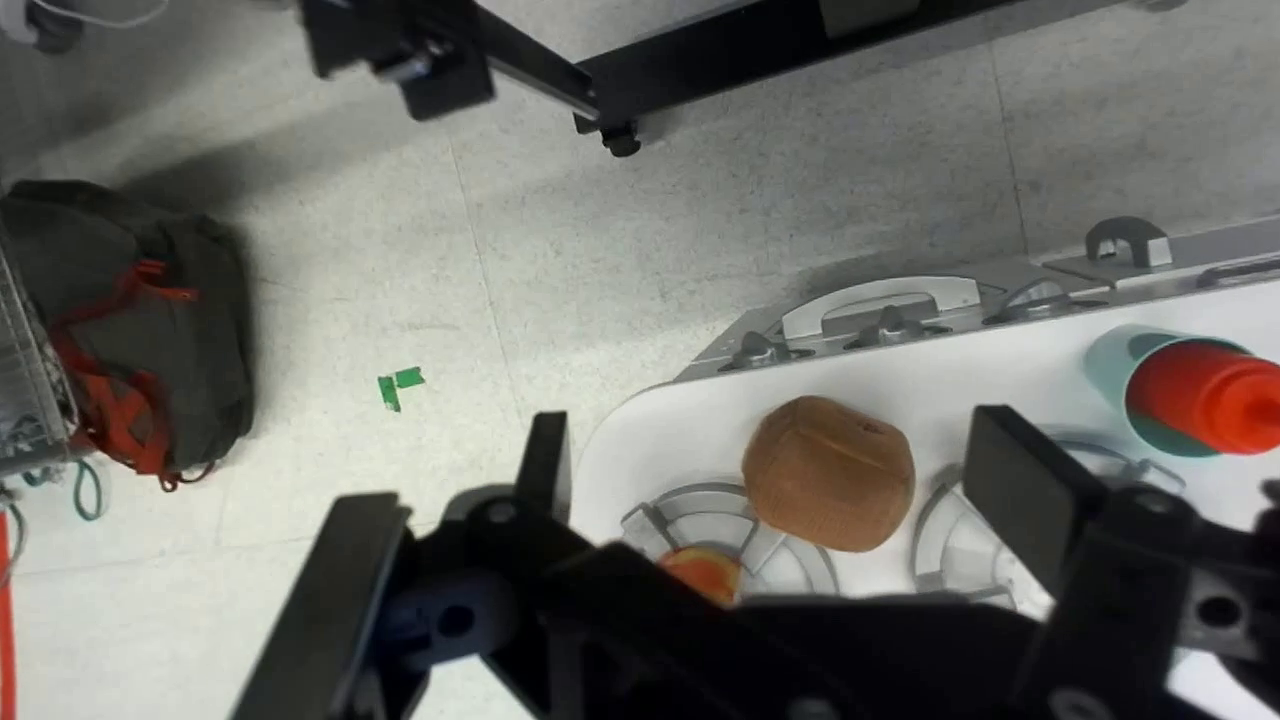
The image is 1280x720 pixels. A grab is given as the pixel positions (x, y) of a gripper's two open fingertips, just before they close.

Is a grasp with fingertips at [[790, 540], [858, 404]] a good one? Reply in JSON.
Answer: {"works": true}

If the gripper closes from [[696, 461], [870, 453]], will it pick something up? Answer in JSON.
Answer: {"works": false, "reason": "finger_hits_object"}

